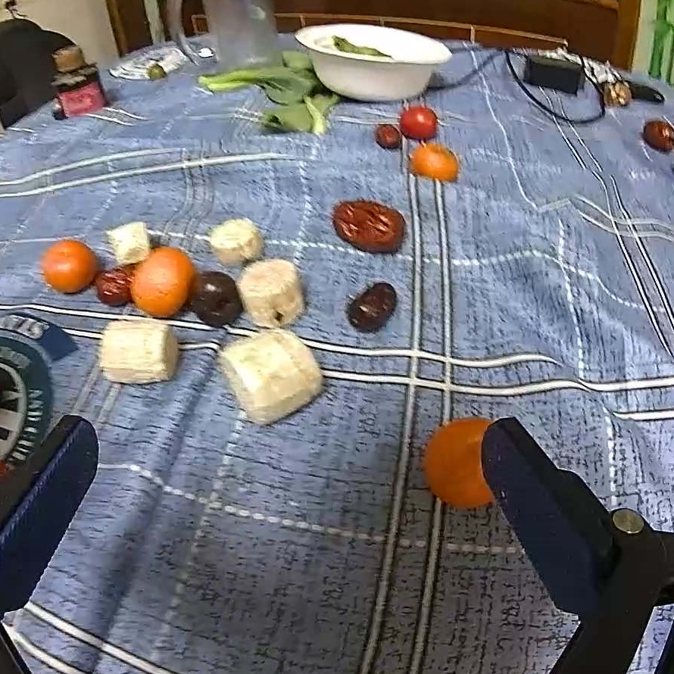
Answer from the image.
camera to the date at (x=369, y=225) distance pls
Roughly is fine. around 25 centimetres
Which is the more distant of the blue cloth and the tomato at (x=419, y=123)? the tomato
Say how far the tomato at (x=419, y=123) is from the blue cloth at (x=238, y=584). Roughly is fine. around 34 centimetres
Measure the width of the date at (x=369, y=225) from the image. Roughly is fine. around 3 centimetres
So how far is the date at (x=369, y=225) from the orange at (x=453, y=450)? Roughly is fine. around 14 centimetres
